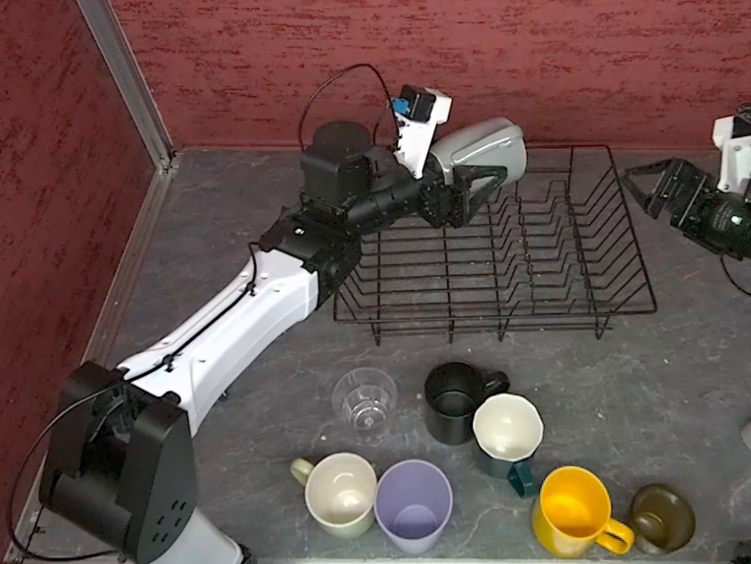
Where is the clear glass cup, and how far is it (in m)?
(365, 401), 0.915 m
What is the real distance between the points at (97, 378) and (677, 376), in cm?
78.3
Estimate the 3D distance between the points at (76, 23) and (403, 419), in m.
0.778
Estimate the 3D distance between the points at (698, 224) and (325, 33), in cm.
68.2
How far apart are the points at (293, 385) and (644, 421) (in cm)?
50.3
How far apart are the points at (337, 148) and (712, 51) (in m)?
0.782
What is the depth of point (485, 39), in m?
1.073
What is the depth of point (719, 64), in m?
1.126
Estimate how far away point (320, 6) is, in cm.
102.9
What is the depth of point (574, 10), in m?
1.028
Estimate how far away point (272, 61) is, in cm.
111.4
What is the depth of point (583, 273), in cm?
104.6
